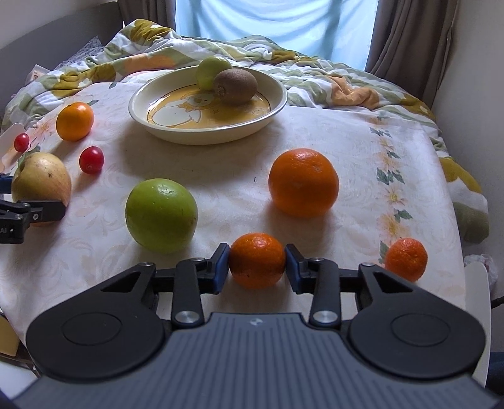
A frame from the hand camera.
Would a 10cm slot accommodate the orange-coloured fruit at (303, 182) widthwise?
yes
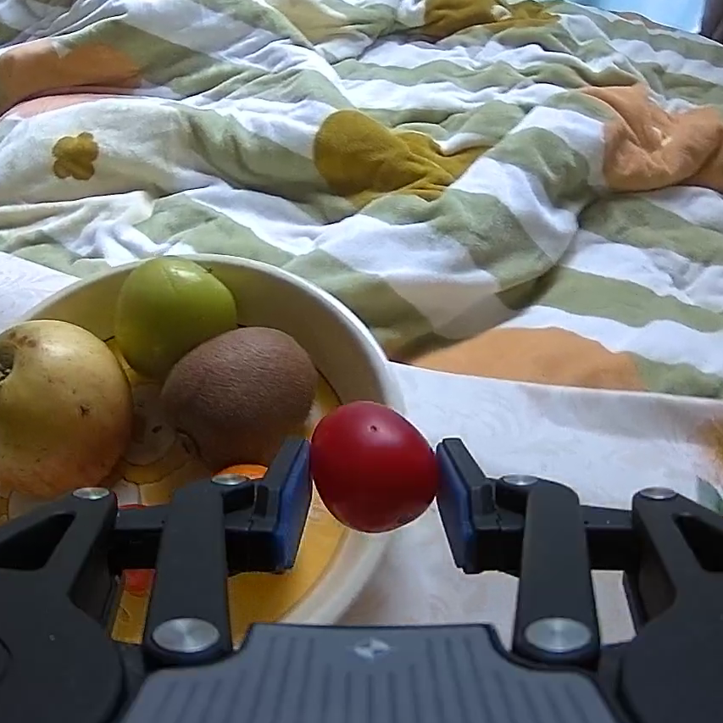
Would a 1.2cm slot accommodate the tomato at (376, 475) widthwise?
no
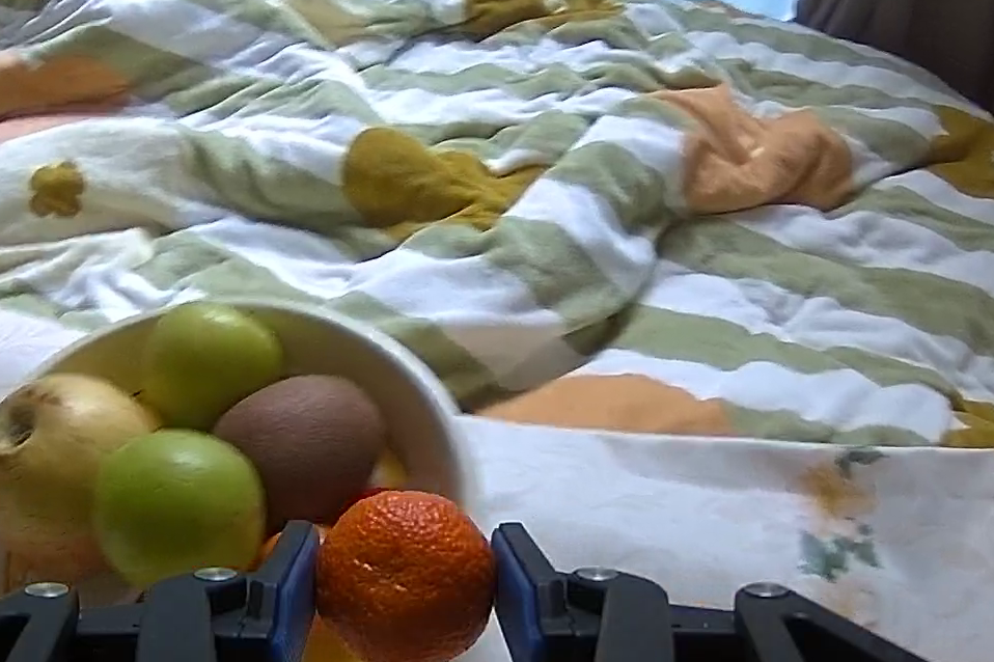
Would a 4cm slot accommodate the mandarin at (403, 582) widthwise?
yes
